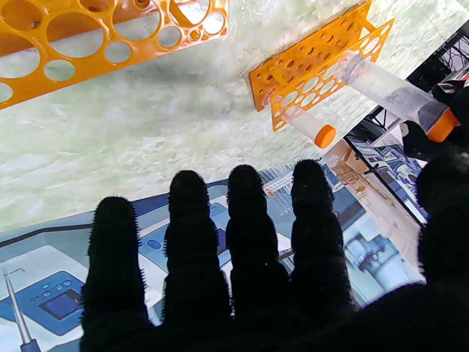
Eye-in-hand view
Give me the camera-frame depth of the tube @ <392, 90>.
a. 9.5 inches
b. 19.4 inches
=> a.
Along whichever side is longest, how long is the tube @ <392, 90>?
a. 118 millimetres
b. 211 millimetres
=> a.
